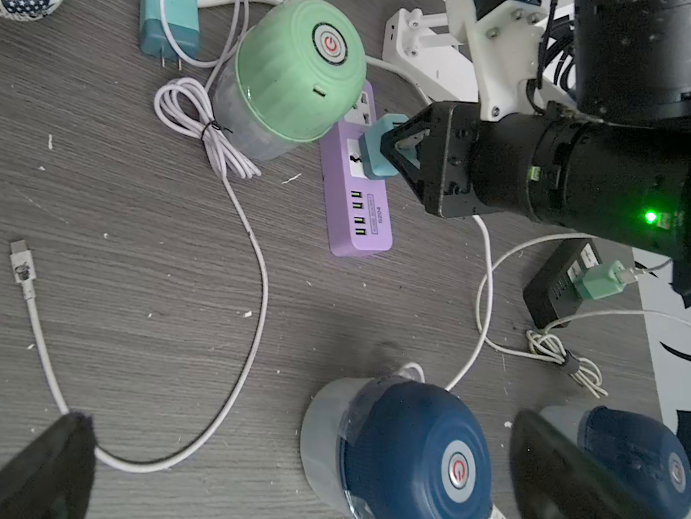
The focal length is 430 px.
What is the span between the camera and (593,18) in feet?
0.562

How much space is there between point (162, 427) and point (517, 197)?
250 millimetres

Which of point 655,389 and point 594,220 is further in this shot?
point 655,389

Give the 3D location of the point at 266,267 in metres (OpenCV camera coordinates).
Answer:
(-0.064, 0.004, 0.343)

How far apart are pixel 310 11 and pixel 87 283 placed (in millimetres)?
218

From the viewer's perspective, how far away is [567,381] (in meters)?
0.587

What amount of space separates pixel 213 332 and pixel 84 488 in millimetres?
215

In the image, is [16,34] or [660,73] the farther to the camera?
[16,34]

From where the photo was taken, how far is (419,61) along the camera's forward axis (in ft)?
1.575

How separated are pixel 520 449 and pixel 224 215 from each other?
26.7cm

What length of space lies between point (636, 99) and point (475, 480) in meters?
0.215

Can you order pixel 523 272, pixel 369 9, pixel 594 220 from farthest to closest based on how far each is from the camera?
pixel 523 272
pixel 369 9
pixel 594 220

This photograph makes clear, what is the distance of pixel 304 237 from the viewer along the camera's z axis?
1.214 ft

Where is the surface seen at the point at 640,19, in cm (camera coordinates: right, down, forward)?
(10.7, -8.3, 16.2)

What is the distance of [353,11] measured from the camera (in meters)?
0.458

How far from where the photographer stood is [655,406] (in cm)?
72.0

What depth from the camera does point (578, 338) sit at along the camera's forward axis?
2.048 ft

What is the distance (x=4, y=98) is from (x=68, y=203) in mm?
73

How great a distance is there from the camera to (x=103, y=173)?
0.885 feet

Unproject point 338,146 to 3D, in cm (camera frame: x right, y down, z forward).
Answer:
(-0.7, -9.5, 37.0)

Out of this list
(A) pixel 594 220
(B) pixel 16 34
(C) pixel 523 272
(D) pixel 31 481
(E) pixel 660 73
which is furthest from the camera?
(C) pixel 523 272

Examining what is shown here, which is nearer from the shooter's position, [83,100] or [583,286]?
[83,100]

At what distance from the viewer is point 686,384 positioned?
78.5 centimetres
